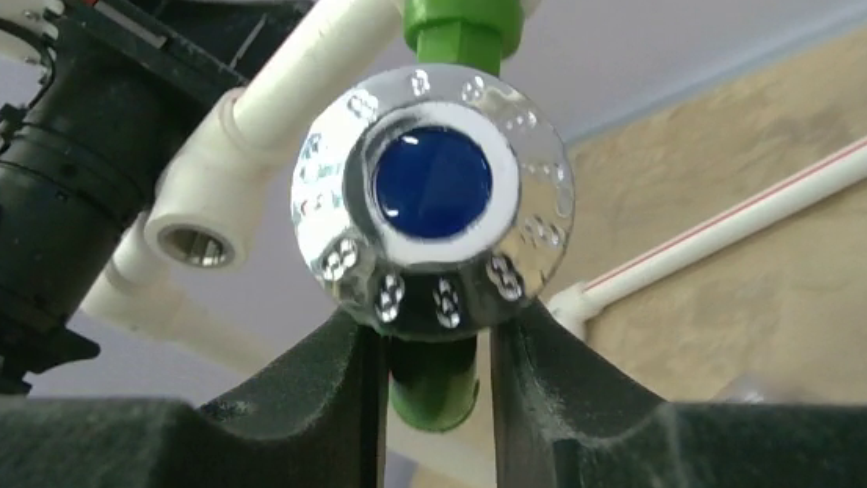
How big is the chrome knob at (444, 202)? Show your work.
Physical size ≈ 4.0 cm
Opposite edges: (292, 202), (573, 202)
Size in pixels = 573 − 292 = 281 px
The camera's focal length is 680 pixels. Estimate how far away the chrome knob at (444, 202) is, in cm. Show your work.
Distance from the camera = focal length × physical size / size in pixels = 680 × 4.0 / 281 = 9.7 cm
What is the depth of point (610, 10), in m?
0.650
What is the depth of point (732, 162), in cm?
58.4
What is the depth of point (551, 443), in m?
0.063
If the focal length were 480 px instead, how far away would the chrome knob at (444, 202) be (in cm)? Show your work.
Distance from the camera = focal length × physical size / size in pixels = 480 × 4.0 / 281 = 6.8 cm
